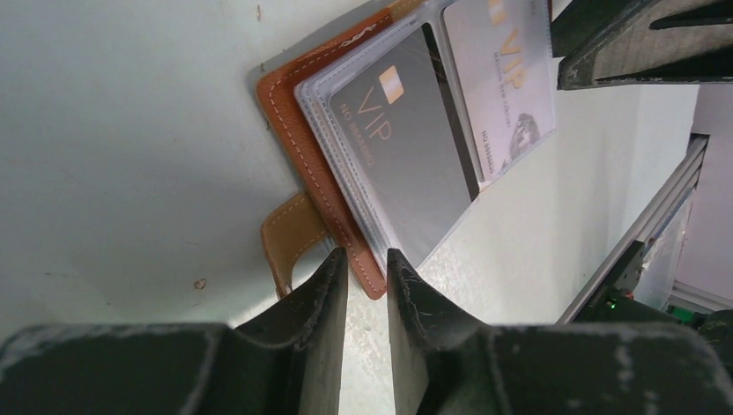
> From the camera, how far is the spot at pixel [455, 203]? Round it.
That's 0.17 m.
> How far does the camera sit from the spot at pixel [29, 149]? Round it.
Around 0.09 m.
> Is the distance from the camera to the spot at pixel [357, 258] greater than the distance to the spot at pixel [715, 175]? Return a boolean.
false
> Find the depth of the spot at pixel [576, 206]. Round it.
Maybe 0.29 m.
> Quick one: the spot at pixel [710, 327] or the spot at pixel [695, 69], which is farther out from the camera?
The spot at pixel [710, 327], it's more distant.
